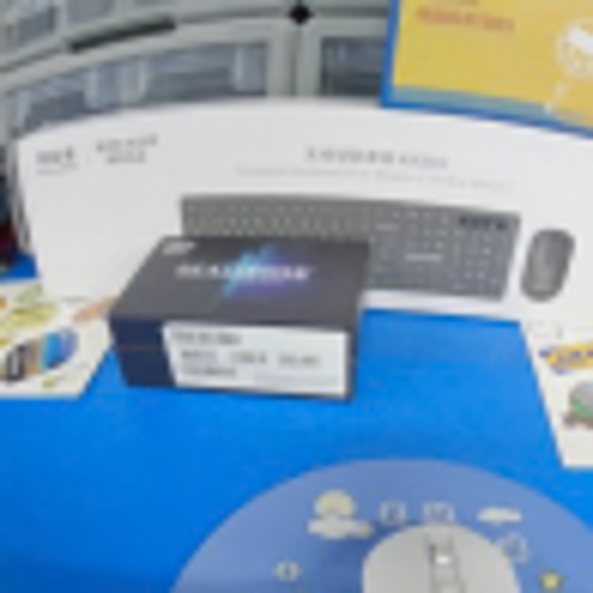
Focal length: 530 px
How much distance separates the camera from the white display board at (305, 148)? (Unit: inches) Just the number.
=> 12.4
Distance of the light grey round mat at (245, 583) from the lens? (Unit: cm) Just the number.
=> 19.8
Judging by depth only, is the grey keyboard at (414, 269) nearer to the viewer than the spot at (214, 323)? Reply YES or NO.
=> NO
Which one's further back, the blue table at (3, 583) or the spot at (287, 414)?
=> spot at (287, 414)
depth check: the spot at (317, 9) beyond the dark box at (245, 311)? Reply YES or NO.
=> YES
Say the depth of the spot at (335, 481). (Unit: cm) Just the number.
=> 24.1
